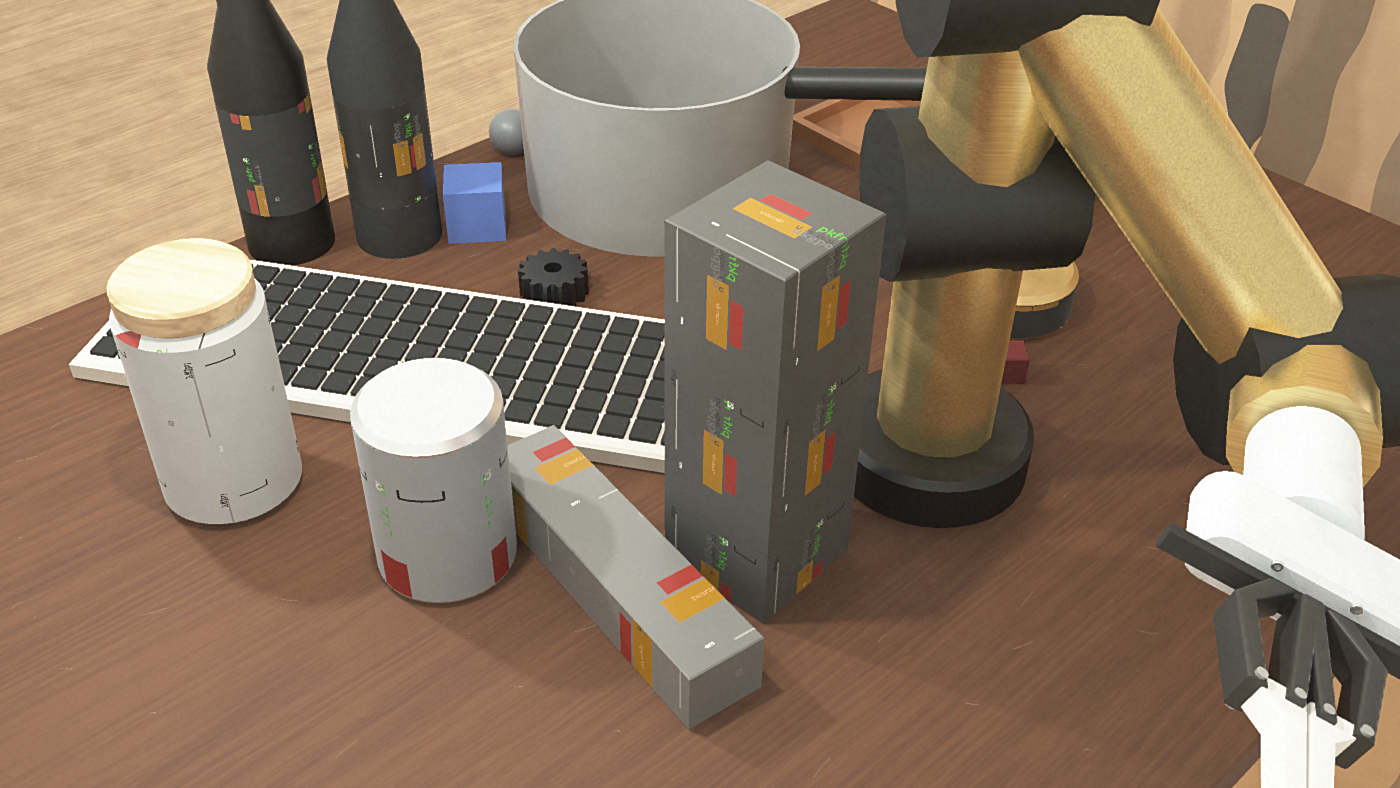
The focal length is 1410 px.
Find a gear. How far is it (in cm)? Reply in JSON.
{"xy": [554, 278], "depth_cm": 92.7}
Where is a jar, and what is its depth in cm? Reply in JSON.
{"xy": [205, 379], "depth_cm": 70.7}
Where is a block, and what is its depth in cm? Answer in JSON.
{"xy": [474, 202], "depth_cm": 97.5}
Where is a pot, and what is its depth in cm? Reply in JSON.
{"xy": [663, 152], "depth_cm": 93.0}
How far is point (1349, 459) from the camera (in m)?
0.598
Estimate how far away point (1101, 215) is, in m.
1.035
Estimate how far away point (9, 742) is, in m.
0.663
